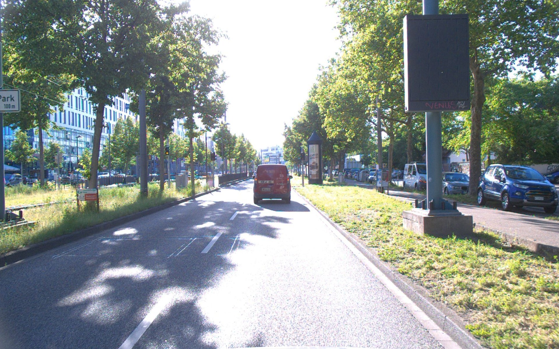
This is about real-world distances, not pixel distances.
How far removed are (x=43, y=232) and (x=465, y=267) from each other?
8121mm

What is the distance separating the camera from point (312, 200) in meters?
22.1

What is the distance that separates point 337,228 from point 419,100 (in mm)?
4108

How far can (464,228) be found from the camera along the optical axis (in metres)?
9.48

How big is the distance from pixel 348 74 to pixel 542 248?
1757 centimetres

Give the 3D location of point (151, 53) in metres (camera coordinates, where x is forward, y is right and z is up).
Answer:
(13.76, -3.74, 3.37)

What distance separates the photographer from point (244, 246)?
9.53 m

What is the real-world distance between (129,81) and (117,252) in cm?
652

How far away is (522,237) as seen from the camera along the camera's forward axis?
8061 mm

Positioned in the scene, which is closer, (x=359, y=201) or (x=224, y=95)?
(x=359, y=201)

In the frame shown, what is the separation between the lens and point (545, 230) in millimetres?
9824

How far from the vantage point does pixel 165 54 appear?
13.9 metres

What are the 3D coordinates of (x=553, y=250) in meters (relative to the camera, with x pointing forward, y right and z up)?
(7.08, 4.13, -1.10)

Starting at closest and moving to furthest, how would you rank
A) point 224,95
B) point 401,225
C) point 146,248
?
point 146,248 < point 401,225 < point 224,95

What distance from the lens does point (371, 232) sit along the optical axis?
1061 cm

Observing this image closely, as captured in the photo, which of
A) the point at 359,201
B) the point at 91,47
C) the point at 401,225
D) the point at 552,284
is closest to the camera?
the point at 552,284

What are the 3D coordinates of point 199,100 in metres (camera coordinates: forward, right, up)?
(34.08, -5.75, 5.09)

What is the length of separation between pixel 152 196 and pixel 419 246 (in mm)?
15960

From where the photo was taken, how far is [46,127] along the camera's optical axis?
35496 millimetres

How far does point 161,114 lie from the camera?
80.7 ft

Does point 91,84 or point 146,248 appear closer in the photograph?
point 146,248

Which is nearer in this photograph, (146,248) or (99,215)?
(146,248)

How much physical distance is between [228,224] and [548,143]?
118ft
